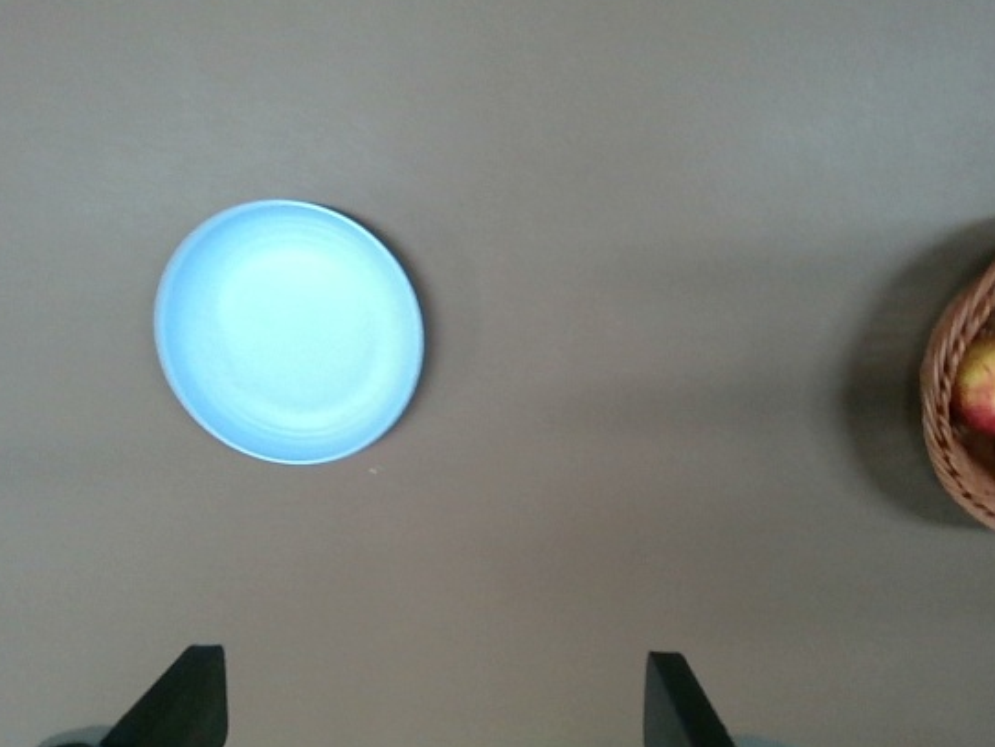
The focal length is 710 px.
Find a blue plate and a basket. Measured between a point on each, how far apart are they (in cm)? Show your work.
Blue plate: at (285, 316), depth ≈ 54.6 cm
Basket: at (966, 463), depth ≈ 52.9 cm
Difference across the image ≈ 52.6 cm
Depth difference = 54.6 − 52.9 = 1.7 cm
Distance = √(difference across the image² + depth difference²) = √(52.6² + 1.7²) = 52.6 cm
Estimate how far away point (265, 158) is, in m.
0.520
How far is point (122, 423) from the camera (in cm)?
58.1
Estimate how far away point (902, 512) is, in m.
0.586
